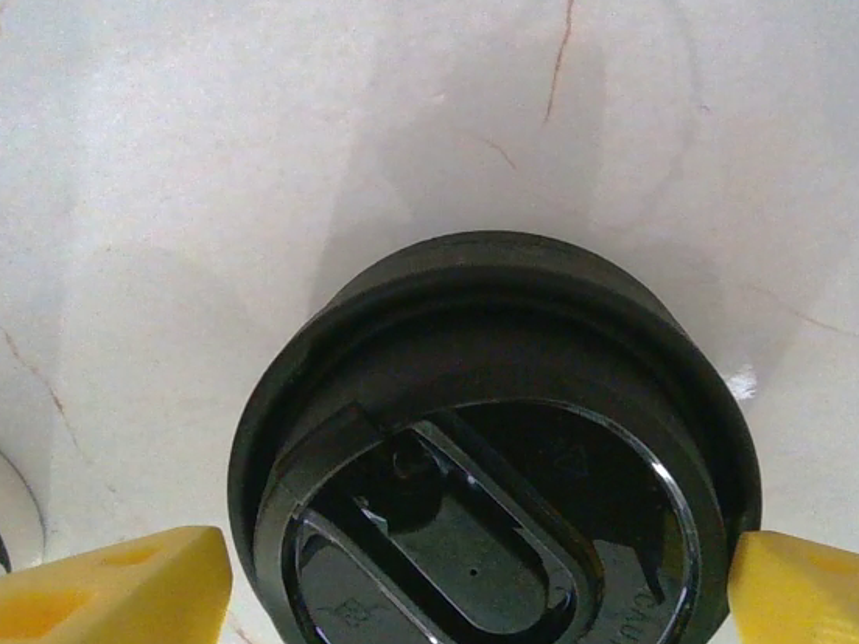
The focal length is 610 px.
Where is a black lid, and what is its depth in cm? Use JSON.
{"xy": [497, 492], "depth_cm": 8.4}
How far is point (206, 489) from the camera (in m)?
0.14
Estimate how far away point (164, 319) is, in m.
0.13
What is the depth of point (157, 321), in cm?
12.6
